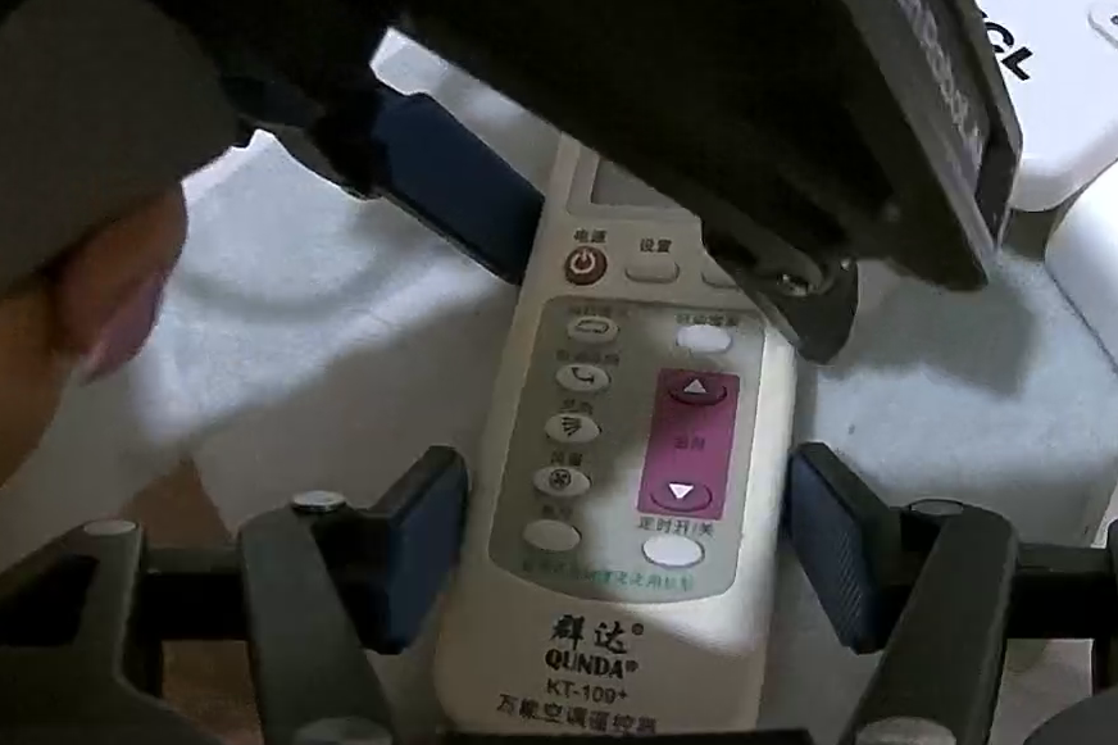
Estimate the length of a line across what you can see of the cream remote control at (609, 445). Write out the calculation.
True size ≈ 4.3 cm
Edge pixels: (487, 429), (782, 469)
Size in the image = √((782 − 487)² + (469 − 429)²) = 298 px
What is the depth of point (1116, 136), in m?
0.139
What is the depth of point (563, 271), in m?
0.162
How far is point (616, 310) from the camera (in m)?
0.147
